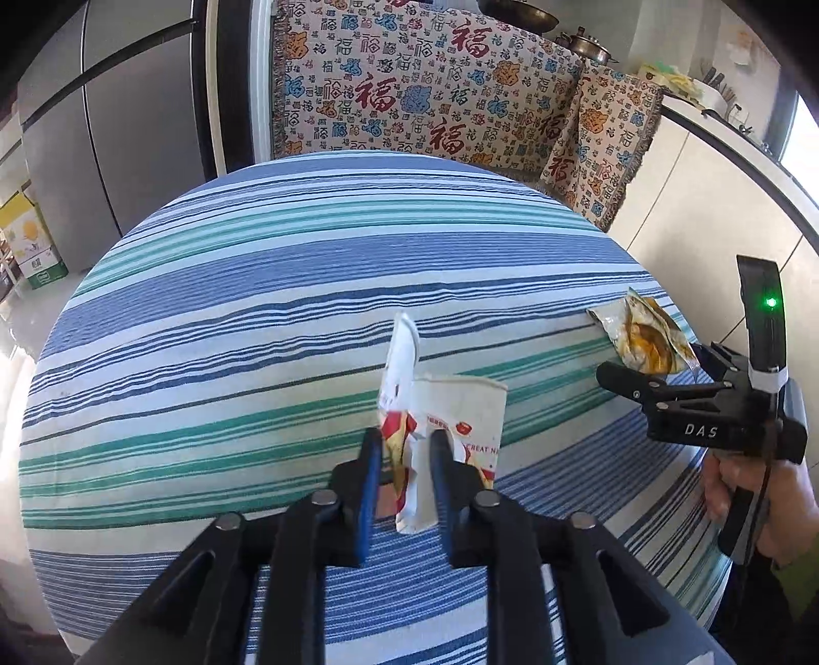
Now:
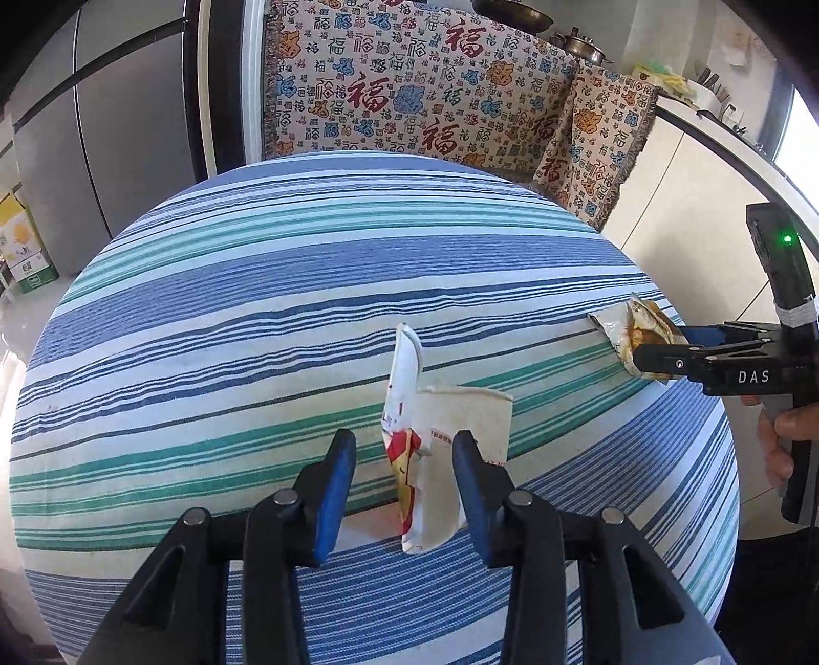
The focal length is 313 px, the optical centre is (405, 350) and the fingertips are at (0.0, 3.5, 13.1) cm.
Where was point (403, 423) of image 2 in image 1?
[399, 409]
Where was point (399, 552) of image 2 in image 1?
[392, 531]
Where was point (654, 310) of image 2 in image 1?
[653, 306]
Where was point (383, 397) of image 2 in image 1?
[379, 384]
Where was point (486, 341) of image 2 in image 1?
[483, 333]
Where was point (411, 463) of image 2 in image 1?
[406, 445]
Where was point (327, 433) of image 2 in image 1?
[329, 416]
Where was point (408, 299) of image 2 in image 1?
[409, 292]
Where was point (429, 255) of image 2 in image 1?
[431, 250]
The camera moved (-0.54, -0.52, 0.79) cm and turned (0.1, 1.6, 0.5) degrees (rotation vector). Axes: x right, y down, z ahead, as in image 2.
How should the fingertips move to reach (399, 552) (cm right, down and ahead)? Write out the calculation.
Match in image 1: (392, 531)
Lens distortion: too large to triangulate
Depth ≈ 11.1 cm
Right of the camera ≈ -0.3 cm
Down from the camera ≈ 8.4 cm
From the fingertips = (right, down, depth) - fingertips = (-0.3, 8.4, 11.1) - (0.0, 3.5, 13.1) = (-0.3, 4.9, -2.0) cm
Between the fingers? no
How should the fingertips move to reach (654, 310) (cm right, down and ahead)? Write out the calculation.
Match in image 1: (653, 306)
Lens distortion: too large to triangulate
Depth ≈ 18.0 cm
Right of the camera ≈ 18.9 cm
Down from the camera ≈ -3.0 cm
From the fingertips = (right, down, depth) - fingertips = (18.9, -3.0, 18.0) - (0.0, 3.5, 13.1) = (18.9, -6.5, 4.9) cm
Between the fingers? no
